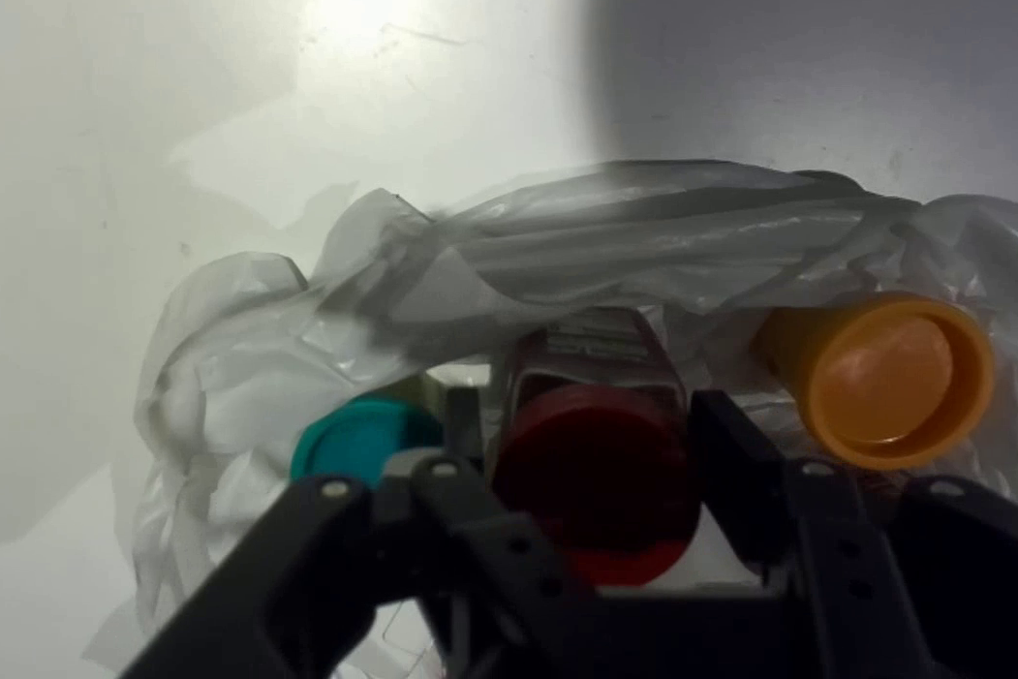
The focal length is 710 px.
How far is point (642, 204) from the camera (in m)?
0.223
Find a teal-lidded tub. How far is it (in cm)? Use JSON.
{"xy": [362, 437], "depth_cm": 19.6}
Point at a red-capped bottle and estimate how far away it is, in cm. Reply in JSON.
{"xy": [595, 486], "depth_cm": 15.9}
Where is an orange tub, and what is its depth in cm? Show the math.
Location: (899, 382)
Edge pixels: (864, 299), (888, 470)
Size in the image = √((888 − 864)² + (470 − 299)²) = 173 px
Real size ≈ 5.0 cm
Depth = focal length × real size ÷ size in the image = 710 × 5.0 ÷ 173 = 20.5 cm
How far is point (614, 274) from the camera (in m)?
0.196
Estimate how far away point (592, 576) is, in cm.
16.2
